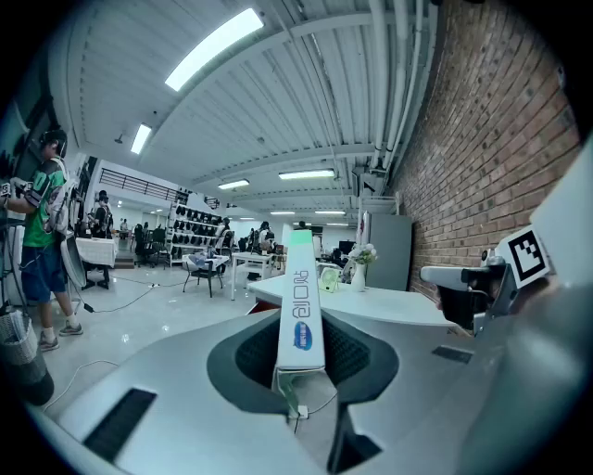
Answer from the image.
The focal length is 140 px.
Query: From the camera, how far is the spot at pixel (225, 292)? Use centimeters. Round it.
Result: 240 cm
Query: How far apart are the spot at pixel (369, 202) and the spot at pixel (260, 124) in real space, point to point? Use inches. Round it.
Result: 86 in
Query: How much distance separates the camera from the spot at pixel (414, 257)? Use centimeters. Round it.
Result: 133 cm
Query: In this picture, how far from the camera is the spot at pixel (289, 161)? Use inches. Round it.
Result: 104 in
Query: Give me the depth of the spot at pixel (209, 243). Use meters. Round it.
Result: 4.51 m
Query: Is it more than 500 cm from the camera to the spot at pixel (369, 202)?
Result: nope
